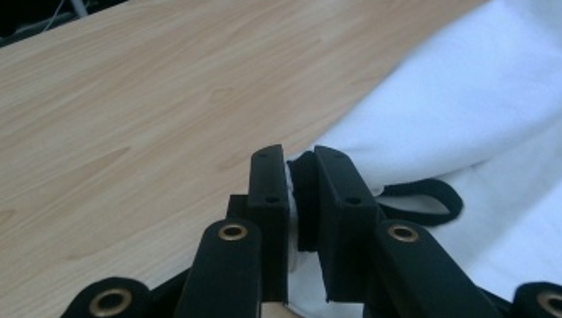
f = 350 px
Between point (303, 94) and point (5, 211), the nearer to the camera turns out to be point (5, 211).
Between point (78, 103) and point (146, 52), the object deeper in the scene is point (146, 52).
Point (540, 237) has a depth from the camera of 0.176 m.
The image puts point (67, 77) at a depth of 0.273 m.
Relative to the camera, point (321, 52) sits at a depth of 0.282 m.
